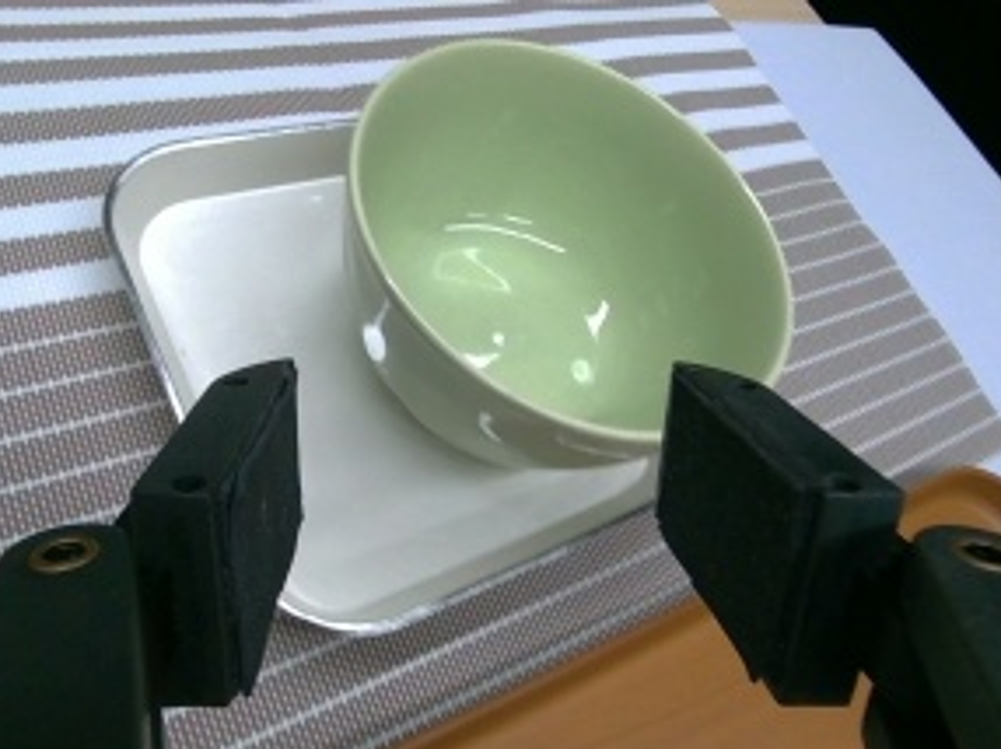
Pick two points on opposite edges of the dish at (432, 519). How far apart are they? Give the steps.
Real span ≈ 15.1 cm
Edge pixels: (248, 133), (491, 579)
Span in the image = √((491 - 248)² + (579 - 133)²) = 508 px
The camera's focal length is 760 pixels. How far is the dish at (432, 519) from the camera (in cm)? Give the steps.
Distance = focal length × real span / span in the image = 760 × 15.1 / 508 = 22.6 cm
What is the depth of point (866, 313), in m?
0.32
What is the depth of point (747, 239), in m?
0.21
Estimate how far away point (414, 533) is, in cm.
20.8
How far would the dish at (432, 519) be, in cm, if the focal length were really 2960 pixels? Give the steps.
Distance = focal length × real span / span in the image = 2960 × 15.1 / 508 = 88.0 cm
